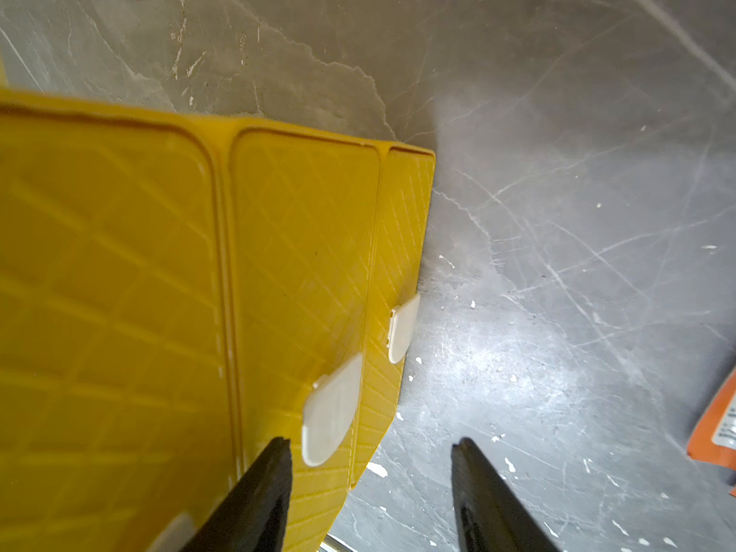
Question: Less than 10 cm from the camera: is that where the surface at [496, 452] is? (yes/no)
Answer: No.

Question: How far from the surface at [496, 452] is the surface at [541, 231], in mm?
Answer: Looks like 151 mm.

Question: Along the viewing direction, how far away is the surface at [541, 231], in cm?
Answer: 17.4 cm from the camera.

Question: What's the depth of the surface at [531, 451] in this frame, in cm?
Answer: It's 21.2 cm away.

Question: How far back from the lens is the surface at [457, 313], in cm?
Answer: I'd estimate 20.9 cm.

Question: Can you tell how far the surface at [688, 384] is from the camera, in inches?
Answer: Its depth is about 6.4 in.

